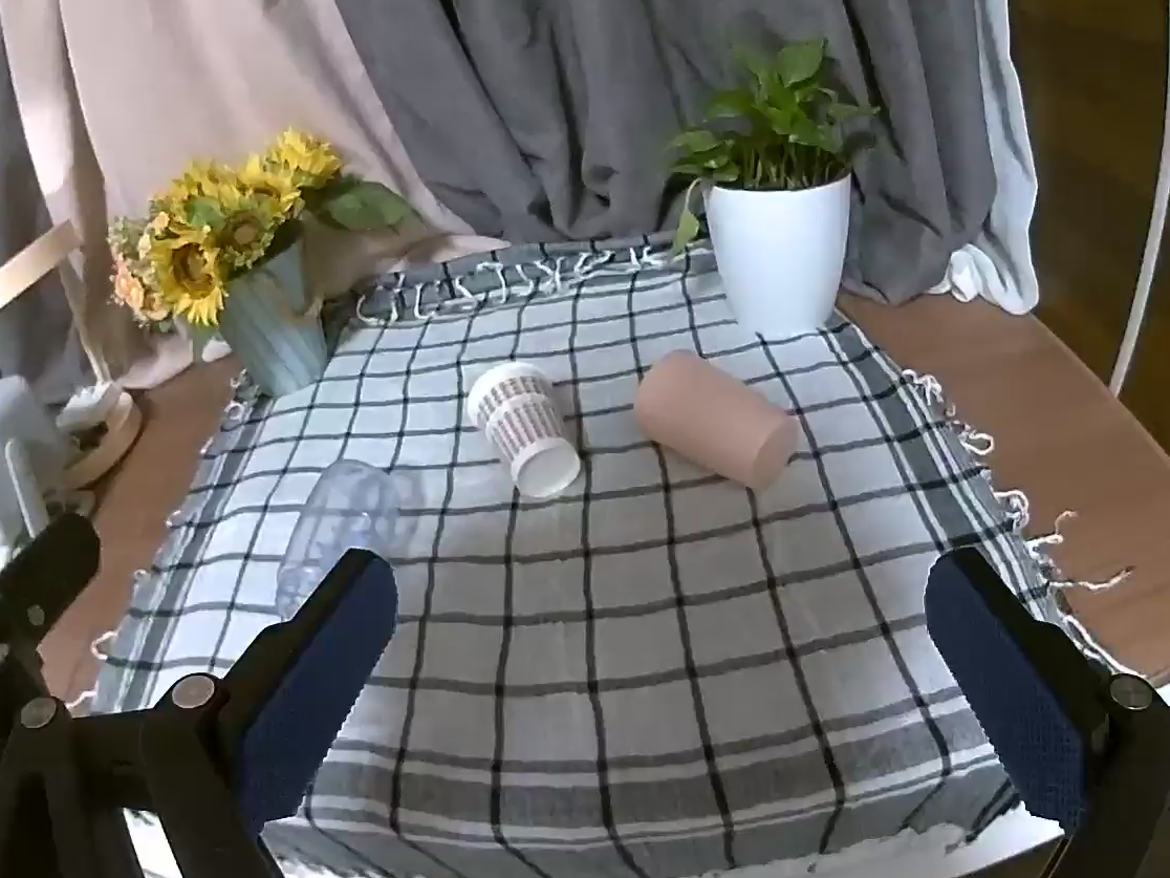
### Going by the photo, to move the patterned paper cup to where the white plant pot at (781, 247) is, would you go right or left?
right

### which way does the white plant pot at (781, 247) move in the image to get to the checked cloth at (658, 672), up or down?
down

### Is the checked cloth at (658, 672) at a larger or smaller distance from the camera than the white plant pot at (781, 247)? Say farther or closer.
closer

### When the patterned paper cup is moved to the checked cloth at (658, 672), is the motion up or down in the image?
down

